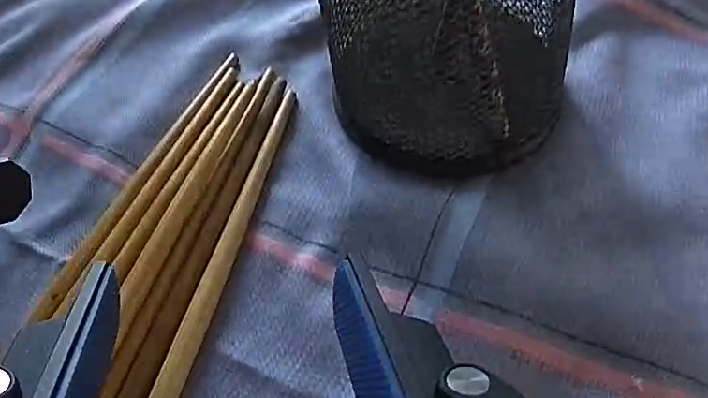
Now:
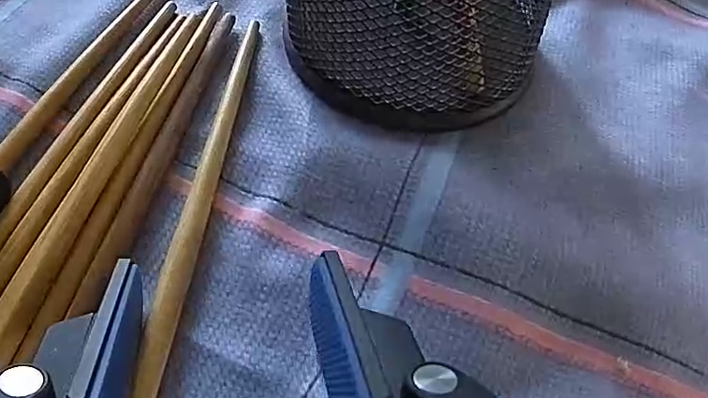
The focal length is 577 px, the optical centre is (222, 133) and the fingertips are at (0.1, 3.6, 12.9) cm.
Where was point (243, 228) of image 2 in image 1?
[295, 272]
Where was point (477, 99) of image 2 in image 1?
[503, 145]
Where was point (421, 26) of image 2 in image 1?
[449, 81]
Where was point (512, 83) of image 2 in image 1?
[537, 127]
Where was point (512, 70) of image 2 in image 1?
[536, 115]
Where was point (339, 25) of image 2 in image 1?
[376, 83]
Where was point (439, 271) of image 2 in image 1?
[467, 304]
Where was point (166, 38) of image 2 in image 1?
[228, 103]
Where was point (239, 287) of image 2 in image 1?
[291, 322]
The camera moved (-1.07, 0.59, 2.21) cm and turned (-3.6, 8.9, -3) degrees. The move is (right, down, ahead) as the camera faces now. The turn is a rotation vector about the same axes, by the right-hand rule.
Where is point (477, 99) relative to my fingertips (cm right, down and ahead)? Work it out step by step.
Match in image 1: (503, 145)
Lens distortion: too large to triangulate
Estimated depth ~ 14.4 cm
Right of the camera ~ 6.8 cm
Down from the camera ~ -0.9 cm
From the fingertips = (right, down, depth) - fingertips = (6.8, -0.9, 14.4) - (0.1, 3.6, 12.9) = (6.7, -4.5, 1.5) cm
Between the fingers? no
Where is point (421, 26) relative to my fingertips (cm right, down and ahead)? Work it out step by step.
Match in image 1: (449, 81)
Lens distortion: small
Without the rotation = (449, 81) rotated by (3.6, -8.9, 3) degrees = (355, 57)
Parallax in x = 355 - 421 = -66 px
Pixels from centre = 355 - 222 = 133 px
Depth = (focal length * move right - pixels from centre * move ahead) / parallax = (577 * (-1.07) - 133 * 2.21) / (-66) = (-617.39 - 293.93) / (-66) = -911.32 / (-66) = 13.8 cm
Right of the camera ~ 5.0 cm
Down from the camera ~ -2.7 cm
From the fingertips = (right, down, depth) - fingertips = (5.0, -2.7, 13.8) - (0.1, 3.6, 12.9) = (4.9, -6.3, 0.9) cm
Between the fingers? no
